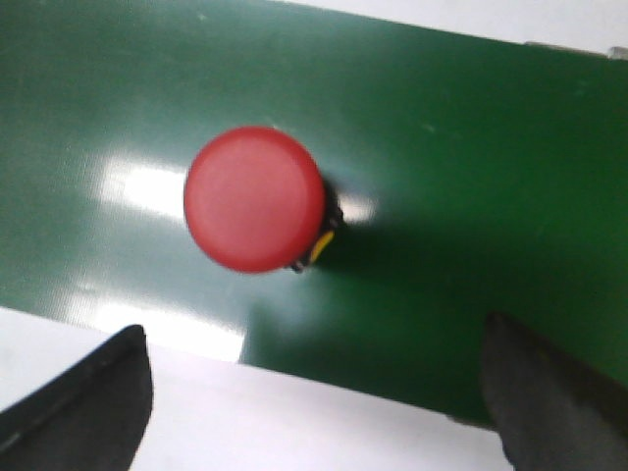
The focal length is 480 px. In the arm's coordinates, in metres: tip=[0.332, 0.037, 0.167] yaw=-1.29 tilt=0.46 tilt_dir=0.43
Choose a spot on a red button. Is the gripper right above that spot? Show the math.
Red button: pixel (253, 198)
Where the gripper would land: (336, 321)
Offset right in the picture: about -0.014 m
Offset up in the picture: about 0.036 m
Picture right, in the arm's axes = (cos(yaw), sin(yaw)) = (cos(-1.29), sin(-1.29)) = (0.277, -0.961)
Picture up, in the arm's axes = (-sin(yaw), cos(yaw)) = (0.961, 0.277)
Move = offset right * picture right + offset up * picture up = -0.014 * (0.277, -0.961) + 0.036 * (0.961, 0.277) = (0.031, 0.023) m
Goal = tip + move = (0.332, 0.037) + (0.031, 0.023) = (0.363, 0.060) m
Length of the move = sqrt(0.031^2 + 0.023^2) = 0.039 m
Lined up (within 0.02 m)? 0.039 >= 0.02, so no
